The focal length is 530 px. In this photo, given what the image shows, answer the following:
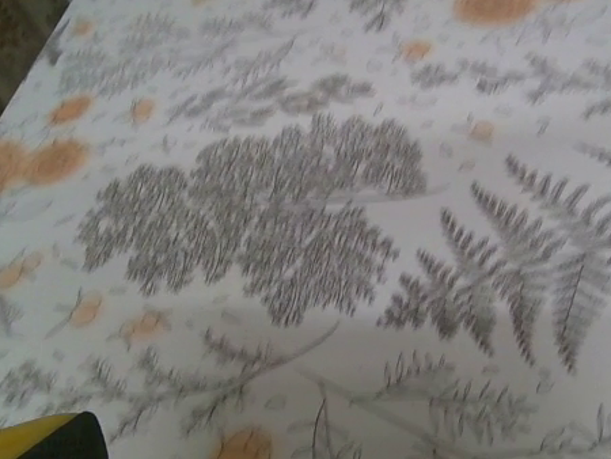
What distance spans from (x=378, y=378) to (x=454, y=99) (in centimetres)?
13.6

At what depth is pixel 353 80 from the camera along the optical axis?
0.265 metres

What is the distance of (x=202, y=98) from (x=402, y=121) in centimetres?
10.9

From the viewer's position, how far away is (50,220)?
0.256 metres

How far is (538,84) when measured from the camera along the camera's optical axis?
23.4 centimetres

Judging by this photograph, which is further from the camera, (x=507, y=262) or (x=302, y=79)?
(x=302, y=79)

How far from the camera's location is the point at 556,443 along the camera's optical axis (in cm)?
14.9

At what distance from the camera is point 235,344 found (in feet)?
0.639

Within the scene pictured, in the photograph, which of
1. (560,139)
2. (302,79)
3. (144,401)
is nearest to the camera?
(144,401)

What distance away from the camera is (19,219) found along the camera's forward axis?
0.262 m

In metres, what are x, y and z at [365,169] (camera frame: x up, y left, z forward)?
(0.026, -0.026, 0.229)

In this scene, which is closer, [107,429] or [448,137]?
[107,429]

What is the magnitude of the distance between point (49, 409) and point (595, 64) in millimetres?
269

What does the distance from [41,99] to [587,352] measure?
30.9 centimetres

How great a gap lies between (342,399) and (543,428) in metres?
0.063

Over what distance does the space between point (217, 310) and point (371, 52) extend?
0.513ft

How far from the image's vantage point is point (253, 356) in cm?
19.1

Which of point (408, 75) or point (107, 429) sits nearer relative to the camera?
point (107, 429)

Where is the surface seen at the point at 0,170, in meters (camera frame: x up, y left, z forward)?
(0.031, 0.158, 0.288)

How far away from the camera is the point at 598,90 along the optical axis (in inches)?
8.80

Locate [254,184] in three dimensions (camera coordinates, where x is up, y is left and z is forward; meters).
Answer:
(0.020, 0.022, 0.239)

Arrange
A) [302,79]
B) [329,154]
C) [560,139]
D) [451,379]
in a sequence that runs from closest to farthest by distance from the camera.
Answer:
1. [451,379]
2. [560,139]
3. [329,154]
4. [302,79]

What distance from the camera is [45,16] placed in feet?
1.465
